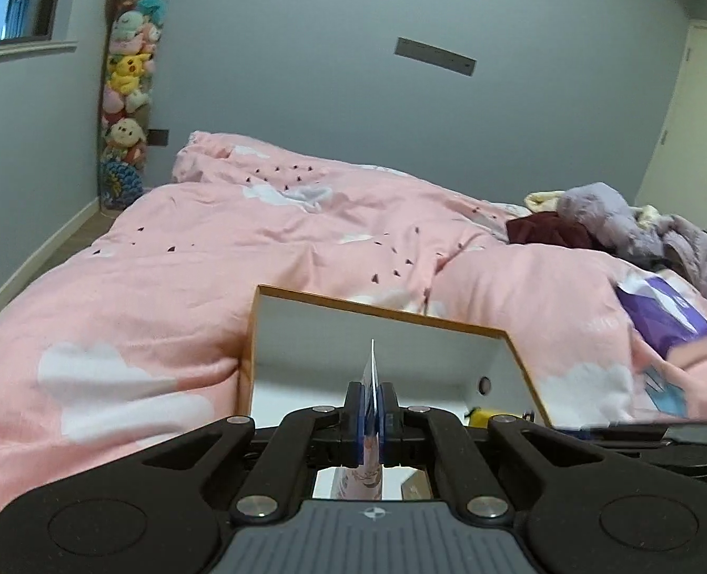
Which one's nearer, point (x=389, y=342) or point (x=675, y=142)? Point (x=389, y=342)
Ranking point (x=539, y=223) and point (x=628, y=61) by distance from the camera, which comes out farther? Point (x=628, y=61)
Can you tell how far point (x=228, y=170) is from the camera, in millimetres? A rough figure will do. 876mm
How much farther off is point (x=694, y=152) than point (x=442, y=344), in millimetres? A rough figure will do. 1195mm
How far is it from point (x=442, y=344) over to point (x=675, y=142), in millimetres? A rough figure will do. 2614mm
